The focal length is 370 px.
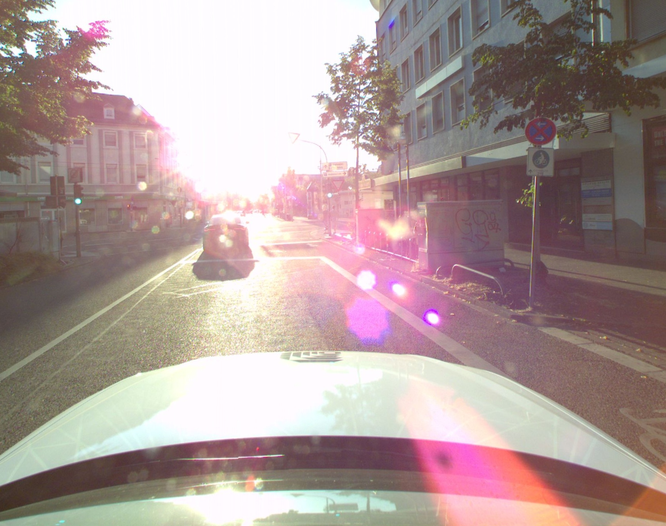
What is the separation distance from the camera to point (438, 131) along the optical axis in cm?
1781

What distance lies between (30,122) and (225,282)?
669 centimetres

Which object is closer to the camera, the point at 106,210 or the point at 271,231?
the point at 271,231

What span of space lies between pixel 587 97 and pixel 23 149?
47.0 feet

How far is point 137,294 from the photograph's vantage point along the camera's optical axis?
7.18 meters

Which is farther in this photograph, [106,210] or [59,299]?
[106,210]

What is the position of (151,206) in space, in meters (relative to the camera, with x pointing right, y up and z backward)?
(-19.99, 6.02, -39.12)

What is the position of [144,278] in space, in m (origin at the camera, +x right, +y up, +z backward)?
(-4.63, -0.36, -8.93)

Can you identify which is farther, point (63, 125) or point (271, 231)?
point (271, 231)

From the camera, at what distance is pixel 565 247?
11.7 metres

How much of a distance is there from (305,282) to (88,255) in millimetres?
12664

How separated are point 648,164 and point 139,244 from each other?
21417 mm

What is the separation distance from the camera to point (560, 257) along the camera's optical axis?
10265 mm

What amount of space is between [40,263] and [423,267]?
34.4ft

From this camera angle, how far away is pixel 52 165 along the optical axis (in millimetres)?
33398

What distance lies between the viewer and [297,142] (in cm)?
2094

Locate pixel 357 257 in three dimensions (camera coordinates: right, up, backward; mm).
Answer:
(752, 242, -12497)

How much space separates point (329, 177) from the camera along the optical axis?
71.4 ft

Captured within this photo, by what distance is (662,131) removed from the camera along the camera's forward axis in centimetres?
852

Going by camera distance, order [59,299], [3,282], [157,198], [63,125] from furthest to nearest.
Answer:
[157,198] → [63,125] → [3,282] → [59,299]

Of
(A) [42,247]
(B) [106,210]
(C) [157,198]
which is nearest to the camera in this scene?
(A) [42,247]

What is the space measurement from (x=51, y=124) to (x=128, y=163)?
1283 inches

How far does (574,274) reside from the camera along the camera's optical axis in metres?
8.13
